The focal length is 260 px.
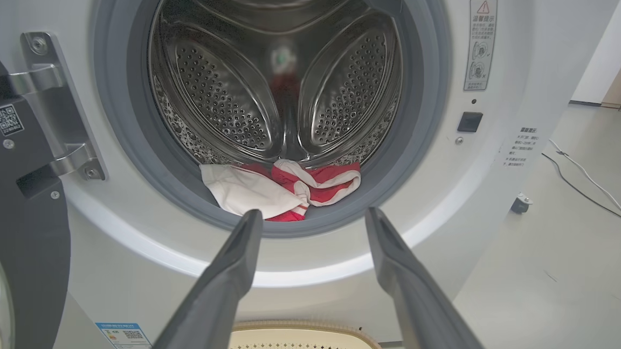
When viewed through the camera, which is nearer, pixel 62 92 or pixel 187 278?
pixel 62 92

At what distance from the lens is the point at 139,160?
273 millimetres

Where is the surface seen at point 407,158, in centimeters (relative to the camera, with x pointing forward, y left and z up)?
(30.0, -11.0, 1.8)

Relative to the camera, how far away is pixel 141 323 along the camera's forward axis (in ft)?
1.289

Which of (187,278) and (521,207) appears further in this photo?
(521,207)

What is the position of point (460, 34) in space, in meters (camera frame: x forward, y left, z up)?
(0.241, -0.136, 0.127)

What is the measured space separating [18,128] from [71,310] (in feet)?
1.160

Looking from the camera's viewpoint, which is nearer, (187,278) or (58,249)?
(58,249)

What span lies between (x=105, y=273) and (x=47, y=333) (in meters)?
0.111

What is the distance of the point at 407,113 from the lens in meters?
0.286

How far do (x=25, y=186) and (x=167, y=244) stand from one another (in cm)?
15.1

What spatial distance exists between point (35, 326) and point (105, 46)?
0.823 feet

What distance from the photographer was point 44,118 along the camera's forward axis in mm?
234

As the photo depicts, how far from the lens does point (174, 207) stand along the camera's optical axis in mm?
307

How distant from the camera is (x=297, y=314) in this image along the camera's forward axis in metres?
0.420

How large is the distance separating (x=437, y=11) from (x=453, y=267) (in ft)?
1.117

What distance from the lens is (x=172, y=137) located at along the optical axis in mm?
314

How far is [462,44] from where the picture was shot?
246 millimetres

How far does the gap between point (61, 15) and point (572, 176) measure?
1.776 meters

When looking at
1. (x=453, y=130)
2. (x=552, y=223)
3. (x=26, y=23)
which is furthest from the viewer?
(x=552, y=223)

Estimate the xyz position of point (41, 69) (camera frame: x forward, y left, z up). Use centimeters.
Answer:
(21.0, 22.1, 8.8)

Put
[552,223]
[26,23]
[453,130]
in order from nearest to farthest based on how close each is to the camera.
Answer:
[26,23] → [453,130] → [552,223]

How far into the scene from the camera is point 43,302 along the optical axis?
0.724 feet
